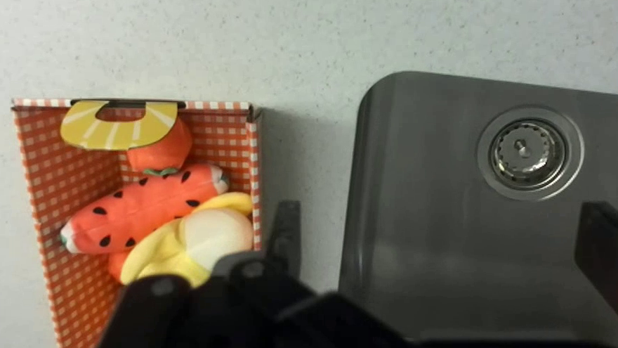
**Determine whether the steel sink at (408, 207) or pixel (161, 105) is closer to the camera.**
I'd say pixel (161, 105).

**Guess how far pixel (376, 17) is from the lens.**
The depth is 40.6cm.

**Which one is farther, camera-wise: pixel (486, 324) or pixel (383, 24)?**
Pixel (486, 324) is deeper.

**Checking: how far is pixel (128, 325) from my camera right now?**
Maybe 10.0cm.

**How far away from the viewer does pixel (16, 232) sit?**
55.3cm.

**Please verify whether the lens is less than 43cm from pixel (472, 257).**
Nope.

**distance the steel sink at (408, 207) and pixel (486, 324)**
About 19.2cm apart.

